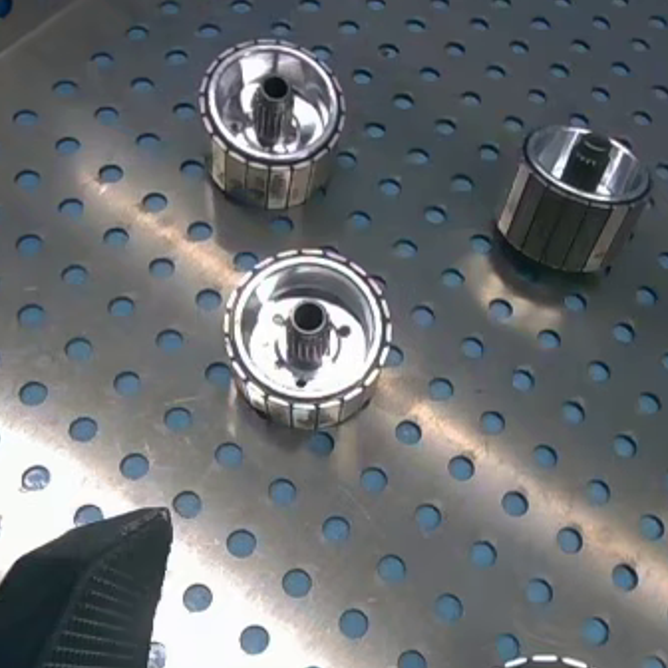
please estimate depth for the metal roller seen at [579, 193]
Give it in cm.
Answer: 20.8 cm.
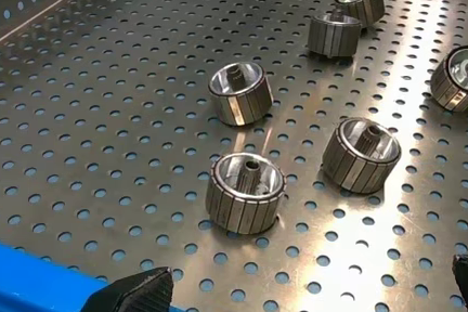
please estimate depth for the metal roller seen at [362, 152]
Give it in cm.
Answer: 23.4 cm.
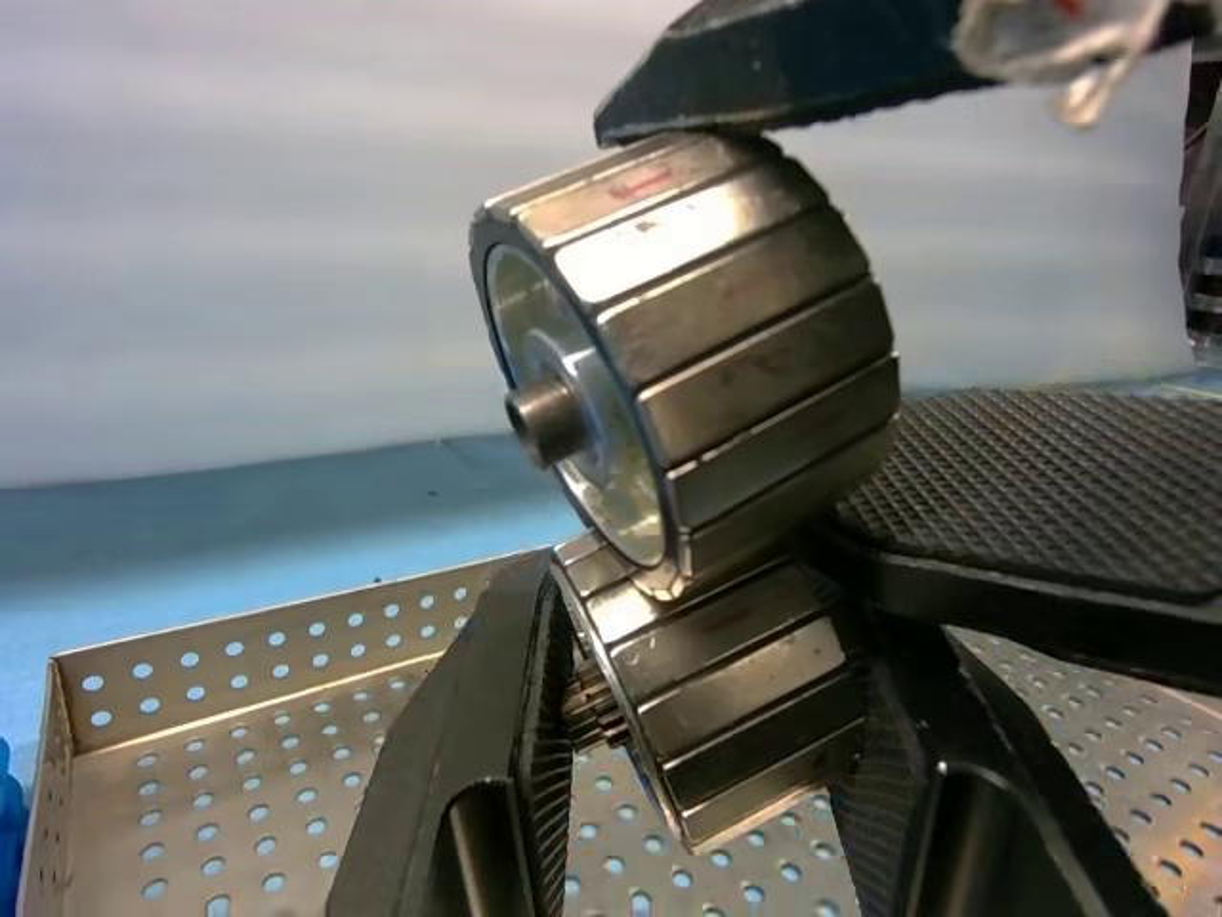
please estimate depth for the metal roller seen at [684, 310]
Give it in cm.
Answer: 6.2 cm.
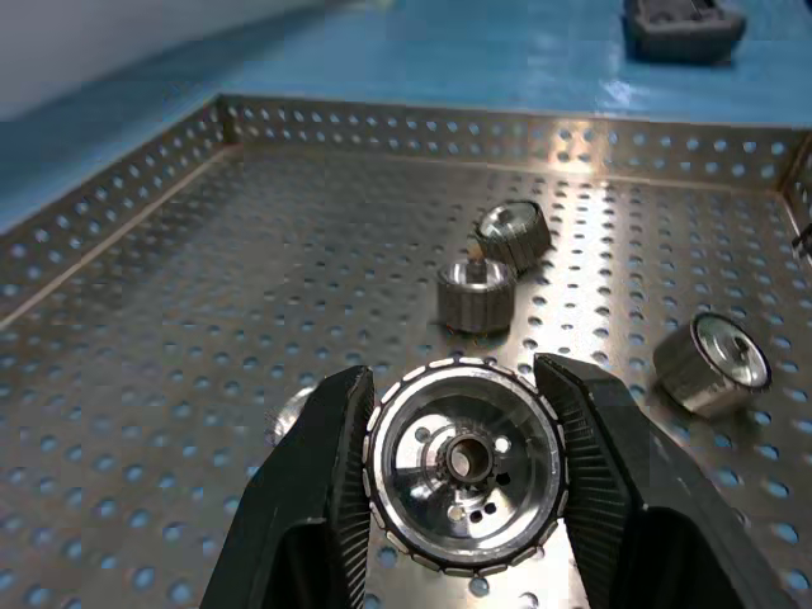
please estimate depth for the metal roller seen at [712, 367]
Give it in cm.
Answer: 18.4 cm.
